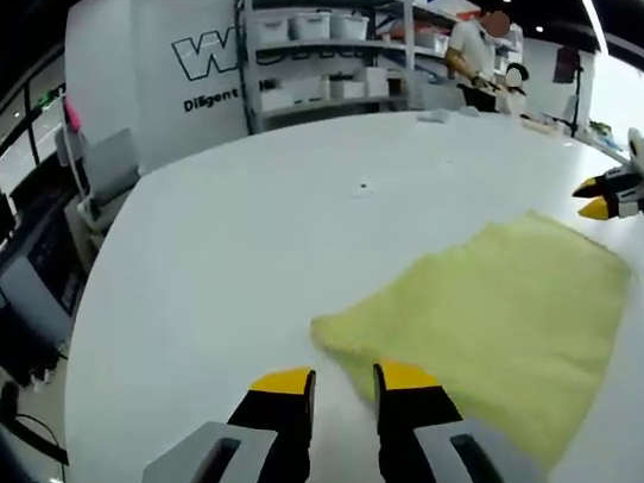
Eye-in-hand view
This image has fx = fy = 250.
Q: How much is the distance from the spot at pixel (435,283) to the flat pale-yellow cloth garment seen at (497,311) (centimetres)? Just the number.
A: 6.4
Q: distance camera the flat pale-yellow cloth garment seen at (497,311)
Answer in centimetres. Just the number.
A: 17.4
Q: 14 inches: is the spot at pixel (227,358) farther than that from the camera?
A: No
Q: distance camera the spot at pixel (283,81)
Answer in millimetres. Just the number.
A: 1857
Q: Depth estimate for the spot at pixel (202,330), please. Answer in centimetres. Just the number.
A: 20.2
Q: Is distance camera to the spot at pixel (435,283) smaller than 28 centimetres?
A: Yes
